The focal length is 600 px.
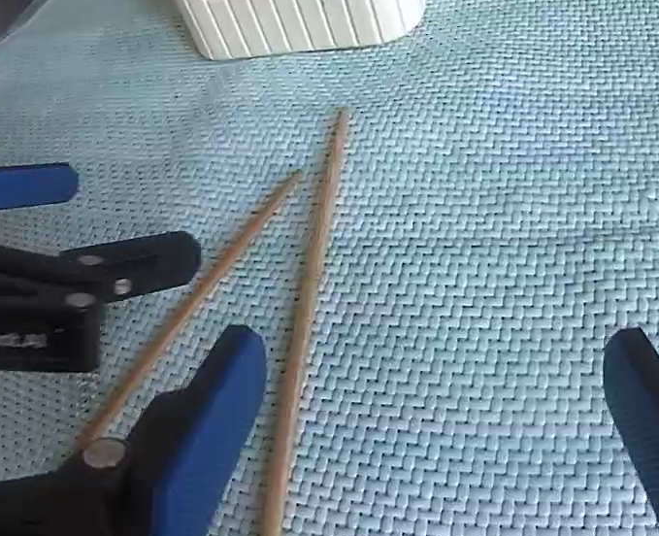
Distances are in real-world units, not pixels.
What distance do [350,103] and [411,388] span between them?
16.7 cm

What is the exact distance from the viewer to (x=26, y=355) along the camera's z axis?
0.489ft

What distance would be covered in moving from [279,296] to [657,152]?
18.4cm

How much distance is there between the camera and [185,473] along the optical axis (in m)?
0.084

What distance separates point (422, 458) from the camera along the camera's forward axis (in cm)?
20.3

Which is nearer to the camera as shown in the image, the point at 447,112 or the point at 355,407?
the point at 355,407

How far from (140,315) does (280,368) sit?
79 millimetres

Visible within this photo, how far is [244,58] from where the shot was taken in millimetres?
383

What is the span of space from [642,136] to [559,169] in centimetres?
4.7

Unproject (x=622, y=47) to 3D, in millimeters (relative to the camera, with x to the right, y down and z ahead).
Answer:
(162, -121, 287)

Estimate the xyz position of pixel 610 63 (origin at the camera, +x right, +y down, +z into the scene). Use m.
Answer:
(0.150, -0.108, 0.281)

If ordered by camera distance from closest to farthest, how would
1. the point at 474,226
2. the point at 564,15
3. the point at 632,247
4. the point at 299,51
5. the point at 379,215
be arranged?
the point at 632,247
the point at 474,226
the point at 379,215
the point at 564,15
the point at 299,51

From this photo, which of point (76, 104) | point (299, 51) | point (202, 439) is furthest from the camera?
point (76, 104)

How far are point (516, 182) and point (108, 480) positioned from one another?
22.4 centimetres

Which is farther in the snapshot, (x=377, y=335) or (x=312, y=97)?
(x=312, y=97)

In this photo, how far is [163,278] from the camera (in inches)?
7.60

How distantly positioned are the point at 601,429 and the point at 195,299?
0.178 m

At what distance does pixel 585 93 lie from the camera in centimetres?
27.6

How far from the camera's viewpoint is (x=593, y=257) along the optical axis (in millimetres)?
222

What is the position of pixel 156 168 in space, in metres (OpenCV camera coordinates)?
(-0.104, -0.056, 0.341)

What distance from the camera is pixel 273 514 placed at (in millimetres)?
204

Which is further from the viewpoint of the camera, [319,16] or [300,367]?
[319,16]

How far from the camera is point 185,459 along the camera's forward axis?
8.5 cm
